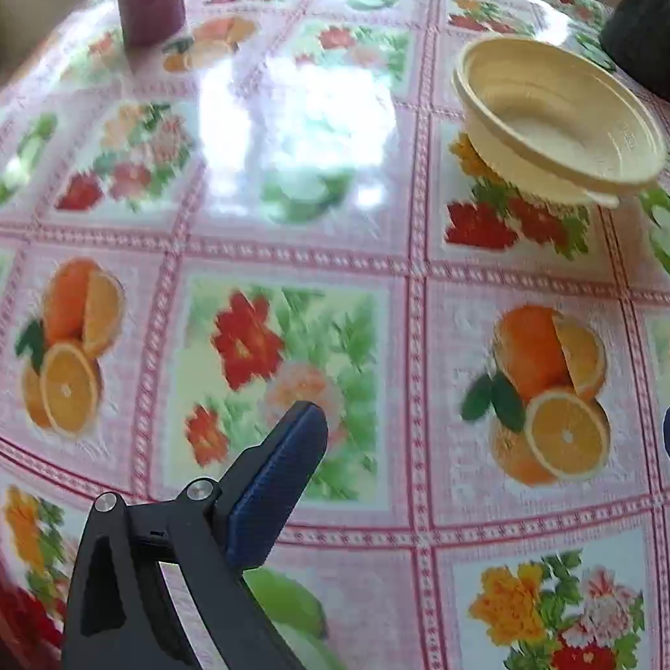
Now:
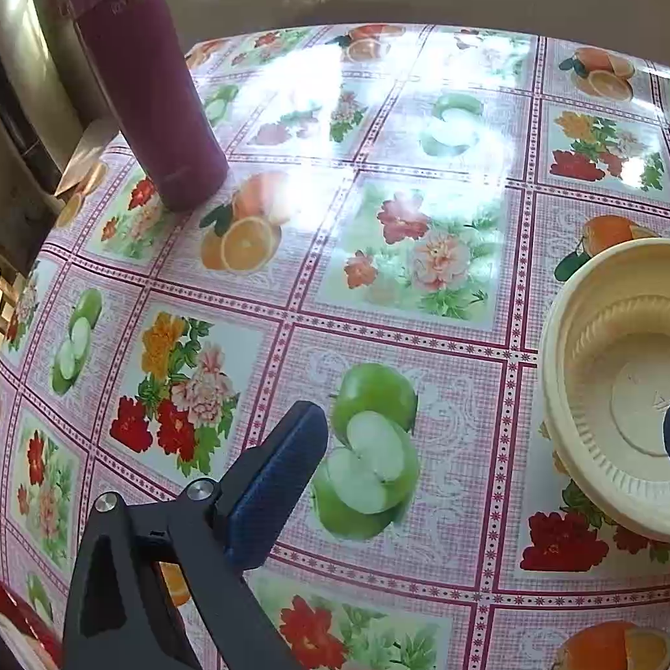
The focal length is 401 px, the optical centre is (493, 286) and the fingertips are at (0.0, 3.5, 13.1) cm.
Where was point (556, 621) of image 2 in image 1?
[485, 296]
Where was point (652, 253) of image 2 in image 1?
[524, 48]
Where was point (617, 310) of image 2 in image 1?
[500, 86]
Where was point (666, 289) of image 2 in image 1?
[537, 78]
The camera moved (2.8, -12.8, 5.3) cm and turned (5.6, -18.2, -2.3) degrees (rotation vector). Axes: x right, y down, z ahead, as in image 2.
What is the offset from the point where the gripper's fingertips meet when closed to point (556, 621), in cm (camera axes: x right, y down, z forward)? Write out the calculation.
Match in image 1: (485, 296)
Lens distortion: too large to triangulate
Depth by eye ≈ 13.4 cm
Right of the camera ≈ 2.9 cm
Down from the camera ≈ 15.4 cm
Offset = (right, down, depth) - fingertips = (2.9, 15.4, 13.4) - (0.0, 3.5, 13.1) = (2.9, 11.9, 0.3) cm
Between the fingers? no
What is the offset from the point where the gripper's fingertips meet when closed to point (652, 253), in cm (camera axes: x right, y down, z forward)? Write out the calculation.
Match in image 1: (524, 48)
Lens distortion: too large to triangulate
Depth by eye ≈ 19.0 cm
Right of the camera ≈ 8.0 cm
Down from the camera ≈ -1.6 cm
Offset = (right, down, depth) - fingertips = (8.0, -1.6, 19.0) - (0.0, 3.5, 13.1) = (8.0, -5.1, 5.9) cm
Between the fingers? no
